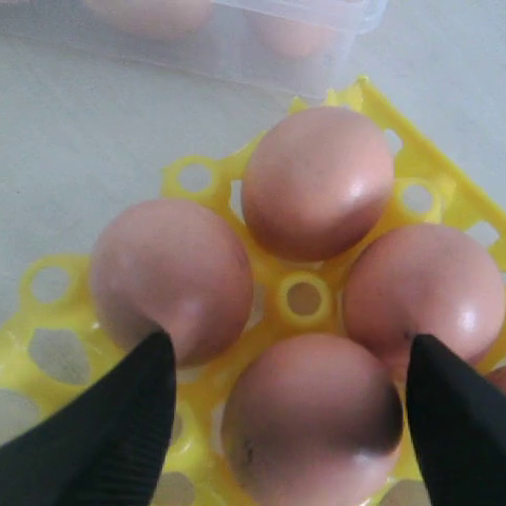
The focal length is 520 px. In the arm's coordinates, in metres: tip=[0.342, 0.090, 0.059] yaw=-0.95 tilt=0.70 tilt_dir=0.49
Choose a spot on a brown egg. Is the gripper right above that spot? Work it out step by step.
Brown egg: pixel (309, 431)
Where the gripper would land: (298, 369)
Error right in the image ≈ 0.001 m
Error up in the image ≈ -0.012 m
Image right, in the arm's axes = (cos(yaw), sin(yaw)) = (cos(-0.95), sin(-0.95)) = (0.582, -0.813)
Image up, in the arm's axes = (-sin(yaw), cos(yaw)) = (0.813, 0.582)
Move = error right × image right + error up × image up = 0.001 × (0.582, -0.813) + (-0.012) × (0.813, 0.582) = (-0.009, -0.008) m
Goal = tip + move = (0.342, 0.090) + (-0.009, -0.008) = (0.333, 0.082) m
Distance to move = √((-0.009)² + (-0.008)²) = 0.012 m
Lined up (within 0.02 m)? 0.012 < 0.02, so yes
